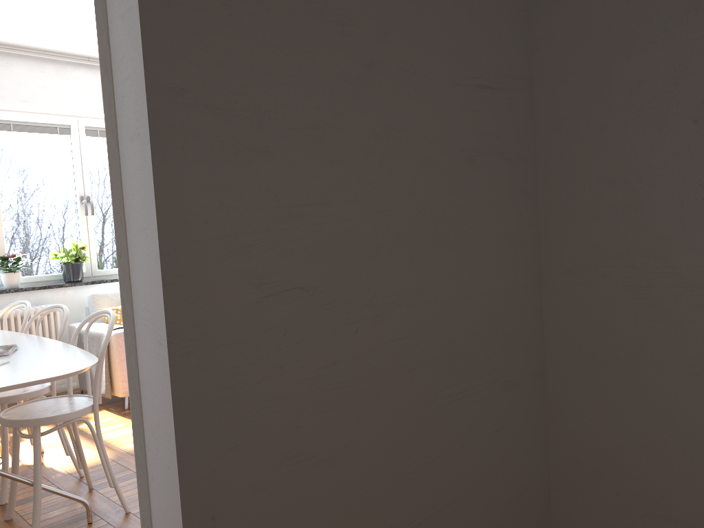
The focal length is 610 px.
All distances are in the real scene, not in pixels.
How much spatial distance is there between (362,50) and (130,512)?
8.06 ft

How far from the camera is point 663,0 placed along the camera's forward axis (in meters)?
1.39

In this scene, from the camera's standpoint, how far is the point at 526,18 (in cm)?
161

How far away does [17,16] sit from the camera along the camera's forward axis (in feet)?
14.3

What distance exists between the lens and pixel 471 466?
1.44 metres

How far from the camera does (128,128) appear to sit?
3.01ft

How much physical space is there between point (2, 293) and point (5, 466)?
7.83 ft

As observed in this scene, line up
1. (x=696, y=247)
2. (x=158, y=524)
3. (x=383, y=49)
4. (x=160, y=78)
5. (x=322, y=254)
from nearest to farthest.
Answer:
(x=160, y=78) → (x=158, y=524) → (x=322, y=254) → (x=383, y=49) → (x=696, y=247)

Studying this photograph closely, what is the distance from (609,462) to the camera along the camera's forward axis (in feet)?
5.18

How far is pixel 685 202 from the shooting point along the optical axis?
1397 mm

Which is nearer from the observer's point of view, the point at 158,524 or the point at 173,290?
the point at 173,290

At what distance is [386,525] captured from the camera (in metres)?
1.23

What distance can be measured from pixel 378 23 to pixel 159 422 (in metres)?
0.85

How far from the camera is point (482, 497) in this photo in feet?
4.83

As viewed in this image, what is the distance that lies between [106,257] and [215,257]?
532 centimetres

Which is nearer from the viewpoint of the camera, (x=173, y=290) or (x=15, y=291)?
(x=173, y=290)

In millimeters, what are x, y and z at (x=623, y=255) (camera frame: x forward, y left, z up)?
(1504, -671, 48)

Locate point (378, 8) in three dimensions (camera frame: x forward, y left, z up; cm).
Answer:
(121, -5, 53)

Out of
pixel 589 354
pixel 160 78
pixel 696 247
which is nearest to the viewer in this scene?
pixel 160 78

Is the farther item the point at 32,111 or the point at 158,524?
the point at 32,111

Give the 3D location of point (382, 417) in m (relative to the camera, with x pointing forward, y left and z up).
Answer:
(1.22, -0.06, -0.29)

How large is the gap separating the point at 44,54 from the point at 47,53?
9 centimetres

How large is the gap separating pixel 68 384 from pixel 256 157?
7.95ft
